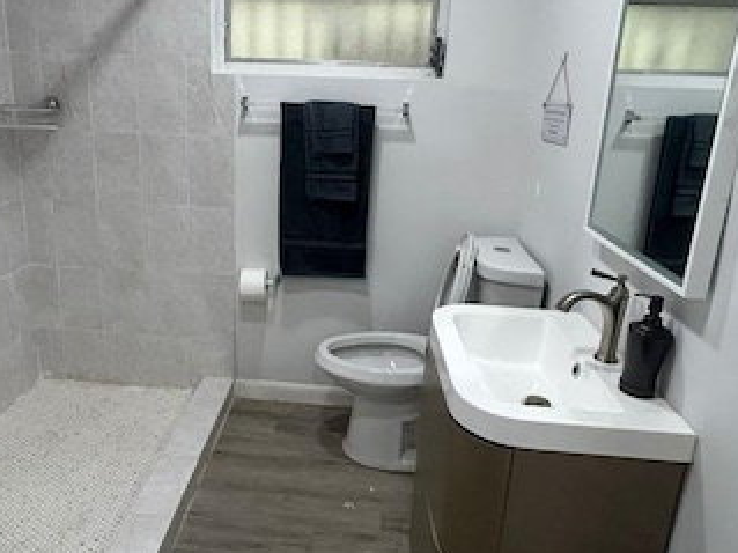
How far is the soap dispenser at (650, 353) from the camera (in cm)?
114.4
